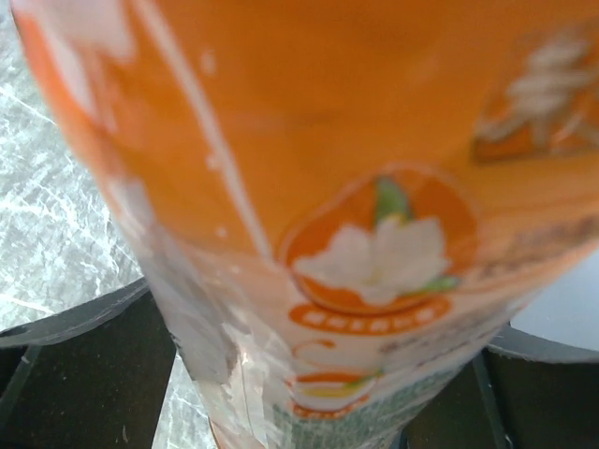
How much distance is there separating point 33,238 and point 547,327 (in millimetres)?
610

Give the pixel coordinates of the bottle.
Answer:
[356,187]

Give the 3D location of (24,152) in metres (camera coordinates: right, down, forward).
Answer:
(-0.315, -0.086, 0.417)

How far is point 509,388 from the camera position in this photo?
7.5cm

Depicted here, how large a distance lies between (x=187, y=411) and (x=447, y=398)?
28.0 cm

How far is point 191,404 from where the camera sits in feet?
1.046

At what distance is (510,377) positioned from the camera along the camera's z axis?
7.3 centimetres

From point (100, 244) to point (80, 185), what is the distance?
8.4 cm

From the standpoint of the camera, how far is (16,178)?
1.301 feet

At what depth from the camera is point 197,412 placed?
12.48 inches

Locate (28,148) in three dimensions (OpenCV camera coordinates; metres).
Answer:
(-0.314, -0.092, 0.422)

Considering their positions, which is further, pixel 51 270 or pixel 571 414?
pixel 51 270

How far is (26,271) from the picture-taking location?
1.133 ft

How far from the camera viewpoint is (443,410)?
0.103 meters

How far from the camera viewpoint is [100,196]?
1.346ft

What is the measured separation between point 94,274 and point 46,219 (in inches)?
3.34
